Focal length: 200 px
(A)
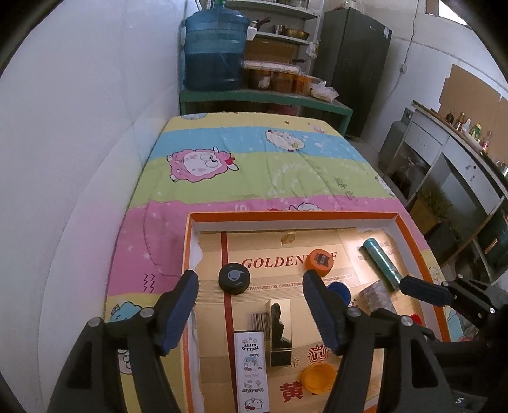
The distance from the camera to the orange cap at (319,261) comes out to 7.7 inches.
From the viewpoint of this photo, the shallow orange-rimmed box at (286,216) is 8.6 inches away.
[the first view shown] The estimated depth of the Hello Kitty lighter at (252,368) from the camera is 4.9 inches.
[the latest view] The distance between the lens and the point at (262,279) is 7.5 inches.
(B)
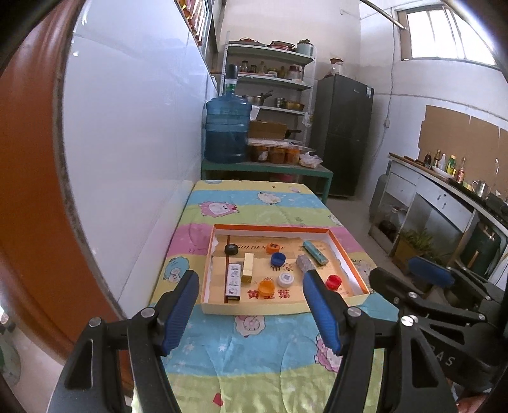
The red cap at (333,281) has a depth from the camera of 13.9 inches.
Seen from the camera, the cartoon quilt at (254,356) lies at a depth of 9.0 inches.
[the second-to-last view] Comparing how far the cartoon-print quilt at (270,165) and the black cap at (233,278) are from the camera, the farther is the cartoon-print quilt.
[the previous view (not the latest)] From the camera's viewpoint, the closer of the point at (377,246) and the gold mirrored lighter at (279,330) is the gold mirrored lighter at (279,330).
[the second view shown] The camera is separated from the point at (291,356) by 9.0 inches.
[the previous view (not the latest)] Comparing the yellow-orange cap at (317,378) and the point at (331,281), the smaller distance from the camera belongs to the yellow-orange cap at (317,378).
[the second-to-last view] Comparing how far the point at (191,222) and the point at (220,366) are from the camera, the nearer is the point at (220,366).
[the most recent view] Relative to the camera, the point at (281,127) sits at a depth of 45.0 inches.
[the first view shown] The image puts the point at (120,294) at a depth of 6.3 inches.
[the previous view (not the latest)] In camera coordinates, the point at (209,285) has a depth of 7.0 inches.
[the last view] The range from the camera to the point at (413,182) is 40.1 inches.
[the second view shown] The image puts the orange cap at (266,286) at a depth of 13.2 inches.
